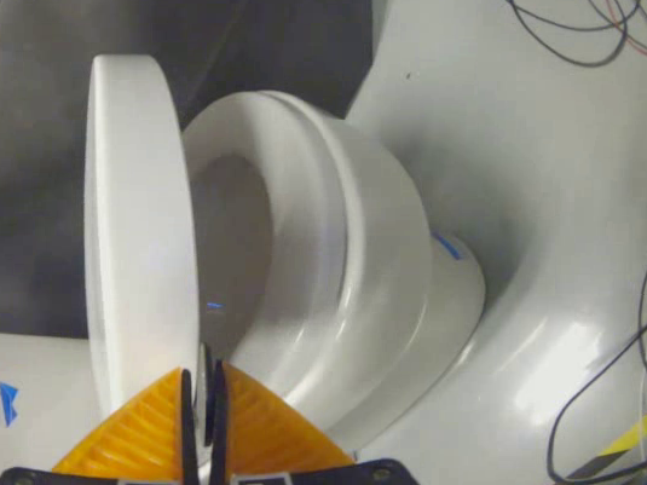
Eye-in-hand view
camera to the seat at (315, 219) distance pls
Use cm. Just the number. 23.2
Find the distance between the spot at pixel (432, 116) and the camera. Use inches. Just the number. 27.4
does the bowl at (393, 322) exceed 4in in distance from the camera Yes.
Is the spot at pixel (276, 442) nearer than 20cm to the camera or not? Yes.
